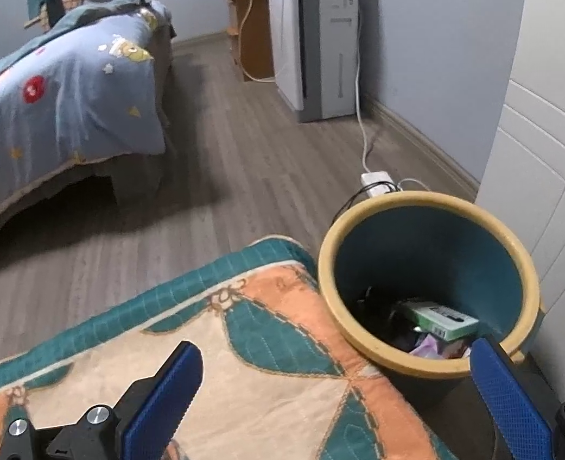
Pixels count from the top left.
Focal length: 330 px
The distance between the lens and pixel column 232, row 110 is 54.7 inches.
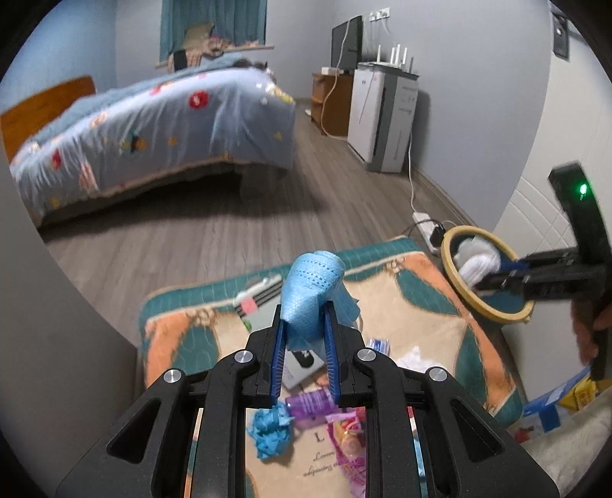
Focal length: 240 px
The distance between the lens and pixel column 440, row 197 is 39.8 inches.
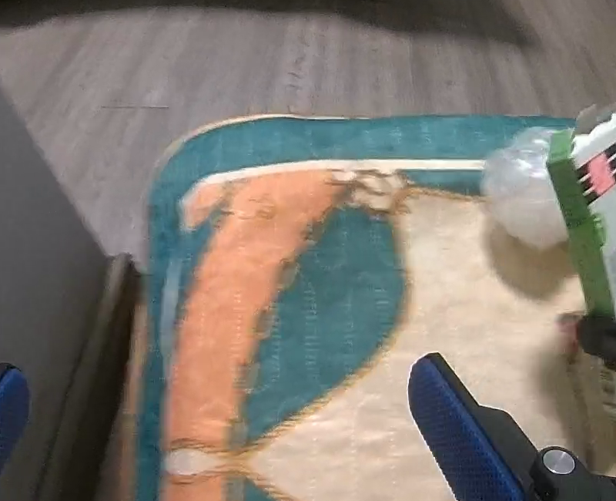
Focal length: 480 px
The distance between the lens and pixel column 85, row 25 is 31.3 inches.
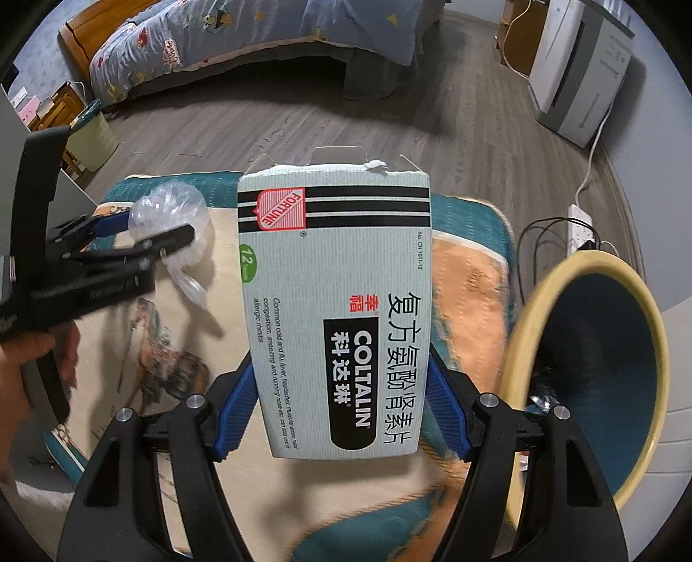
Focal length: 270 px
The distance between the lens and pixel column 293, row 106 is 26.3 inches.
